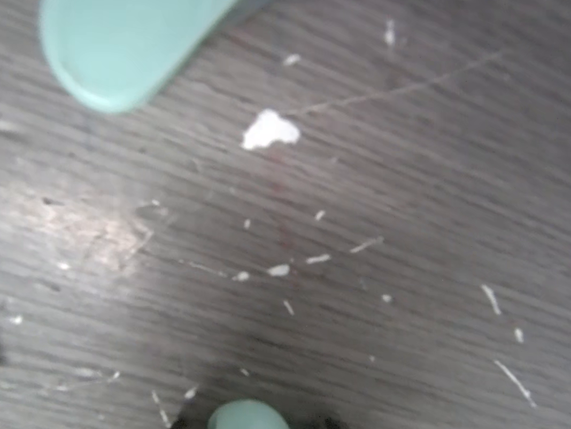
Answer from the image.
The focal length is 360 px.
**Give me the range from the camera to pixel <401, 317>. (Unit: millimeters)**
86 millimeters

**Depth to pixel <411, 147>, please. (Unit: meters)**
0.074 meters

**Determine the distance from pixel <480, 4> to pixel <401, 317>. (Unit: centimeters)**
6.1 centimeters

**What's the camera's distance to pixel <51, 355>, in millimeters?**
80 millimeters

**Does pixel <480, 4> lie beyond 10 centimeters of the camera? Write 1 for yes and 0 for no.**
0

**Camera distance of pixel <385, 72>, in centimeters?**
7.0 centimeters

